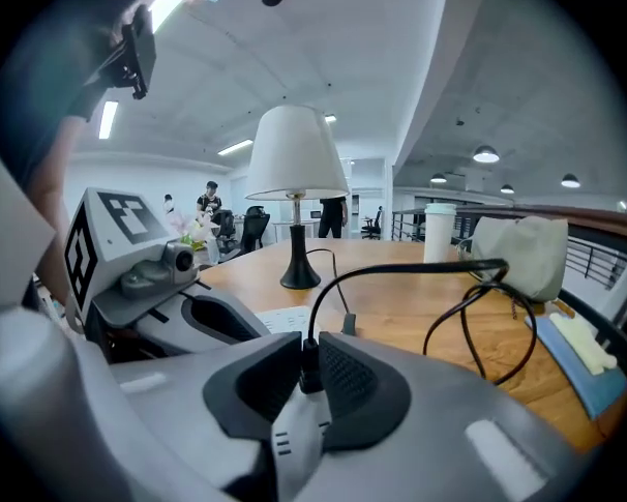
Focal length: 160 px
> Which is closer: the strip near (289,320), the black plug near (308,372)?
black plug
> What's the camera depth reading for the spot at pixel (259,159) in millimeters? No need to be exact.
235
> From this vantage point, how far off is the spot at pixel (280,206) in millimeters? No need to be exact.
4476
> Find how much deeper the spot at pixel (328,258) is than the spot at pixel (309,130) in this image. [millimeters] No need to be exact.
317
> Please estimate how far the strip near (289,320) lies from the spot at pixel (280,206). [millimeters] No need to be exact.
4606
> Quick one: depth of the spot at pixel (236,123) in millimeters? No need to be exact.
3209
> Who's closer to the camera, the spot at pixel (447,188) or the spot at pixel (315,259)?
spot at pixel (315,259)
